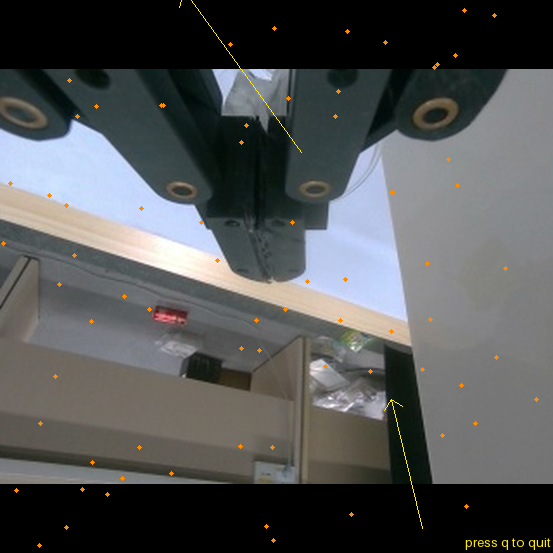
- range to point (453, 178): 136mm
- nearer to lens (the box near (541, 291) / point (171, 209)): the box near (541, 291)
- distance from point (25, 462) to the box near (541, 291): 1420mm
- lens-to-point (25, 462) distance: 1143mm
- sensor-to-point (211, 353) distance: 2013mm
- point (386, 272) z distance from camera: 350mm
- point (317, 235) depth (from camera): 319mm
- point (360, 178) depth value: 265mm
